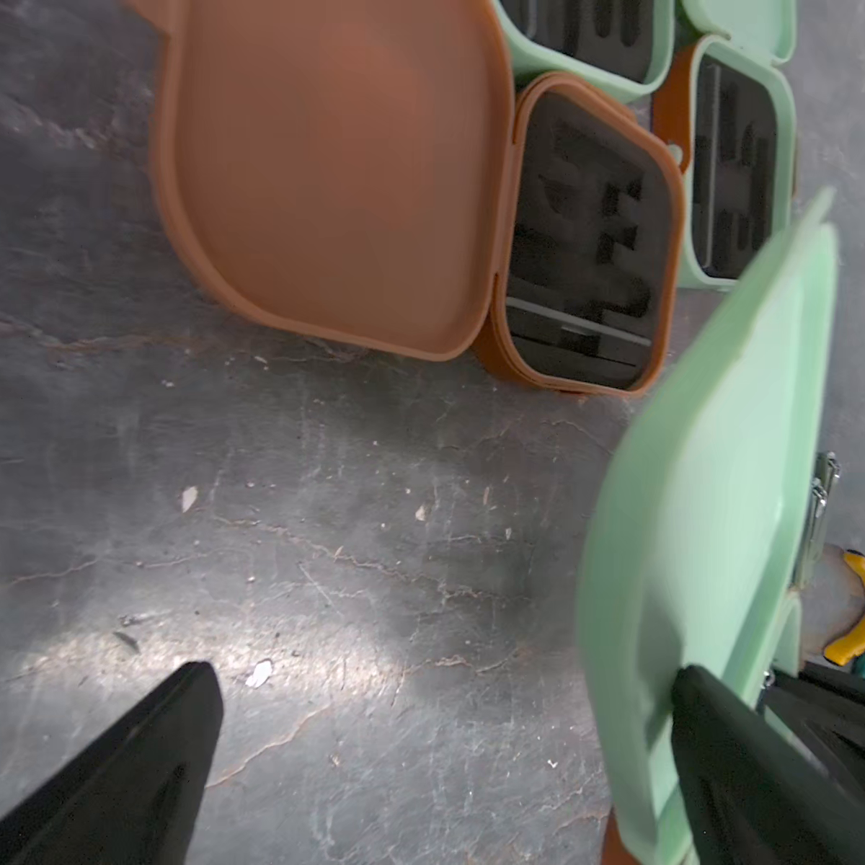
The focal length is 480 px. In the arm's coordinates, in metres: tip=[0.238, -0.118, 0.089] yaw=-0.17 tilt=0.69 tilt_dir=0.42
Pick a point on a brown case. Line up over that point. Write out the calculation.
Brown case: at (334, 171)
Going straight down, the gripper lands at: (305, 562)
Gap right in the image ≈ 0.000 m
Gap up in the image ≈ 0.107 m
Image right, in the arm's axes = (cos(yaw), sin(yaw)) = (cos(-0.17), sin(-0.17)) = (0.986, -0.169)
Image up, in the arm's axes = (-sin(yaw), cos(yaw)) = (0.169, 0.986)
Move = gap right × image right + gap up × image up = 0.000 × (0.986, -0.169) + 0.107 × (0.169, 0.986) = (0.018, 0.106) m
Target = tip + move = (0.238, -0.118) + (0.018, 0.106) = (0.256, -0.012) m
Distance to move = √(0.018² + 0.106²) = 0.108 m
Lined up before moving (within 0.02 m)? 0.108 ≥ 0.02, so no
